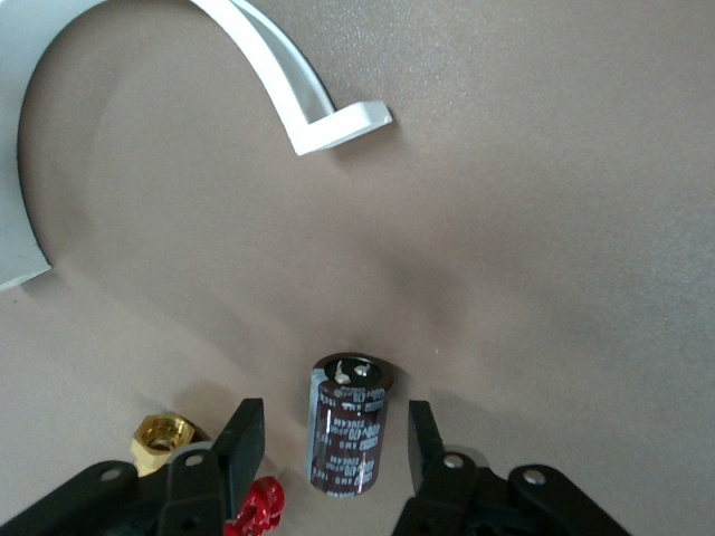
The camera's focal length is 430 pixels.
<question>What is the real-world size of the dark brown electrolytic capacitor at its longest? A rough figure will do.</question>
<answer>around 53mm</answer>
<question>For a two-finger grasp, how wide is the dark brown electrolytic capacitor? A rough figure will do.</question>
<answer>around 28mm</answer>
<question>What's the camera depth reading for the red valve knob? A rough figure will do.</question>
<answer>around 177mm</answer>
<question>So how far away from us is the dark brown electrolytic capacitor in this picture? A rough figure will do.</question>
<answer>around 151mm</answer>
